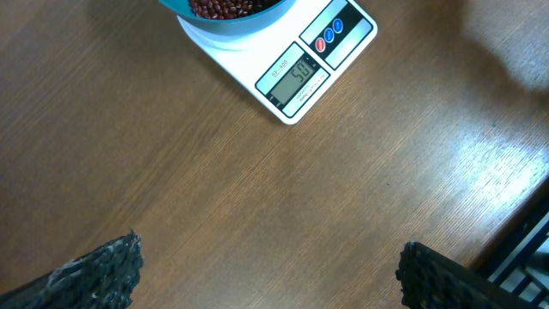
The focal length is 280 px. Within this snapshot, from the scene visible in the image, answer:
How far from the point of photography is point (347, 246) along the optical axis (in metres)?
0.314

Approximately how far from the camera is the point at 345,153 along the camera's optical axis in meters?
0.320

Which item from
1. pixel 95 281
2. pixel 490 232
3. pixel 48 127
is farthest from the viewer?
pixel 48 127

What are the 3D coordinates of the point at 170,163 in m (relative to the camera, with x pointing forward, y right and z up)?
(0.328, -0.122, -0.010)

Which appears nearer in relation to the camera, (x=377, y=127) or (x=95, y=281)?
(x=95, y=281)

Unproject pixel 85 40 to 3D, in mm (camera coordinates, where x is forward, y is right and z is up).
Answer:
(343, -233, 140)

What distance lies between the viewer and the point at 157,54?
33.7cm

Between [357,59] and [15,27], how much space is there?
16.64 inches

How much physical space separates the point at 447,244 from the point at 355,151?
146 mm

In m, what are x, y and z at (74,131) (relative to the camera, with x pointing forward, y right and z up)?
(0.336, -0.242, 0.028)

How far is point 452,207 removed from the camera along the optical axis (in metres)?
0.312

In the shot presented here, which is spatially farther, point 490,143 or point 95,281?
point 490,143

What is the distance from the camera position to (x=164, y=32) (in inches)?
13.33

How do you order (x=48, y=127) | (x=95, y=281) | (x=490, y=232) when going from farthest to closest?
(x=48, y=127) → (x=490, y=232) → (x=95, y=281)

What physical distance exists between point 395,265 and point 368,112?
6.91 inches

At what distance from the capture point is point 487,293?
0.062 m

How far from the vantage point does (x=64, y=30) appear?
0.345 meters

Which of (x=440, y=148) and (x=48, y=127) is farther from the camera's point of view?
(x=48, y=127)

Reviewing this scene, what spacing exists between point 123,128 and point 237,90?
144 mm

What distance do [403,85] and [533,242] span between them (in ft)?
0.706

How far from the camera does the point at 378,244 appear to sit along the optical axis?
313 millimetres

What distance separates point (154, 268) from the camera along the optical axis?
0.321 m
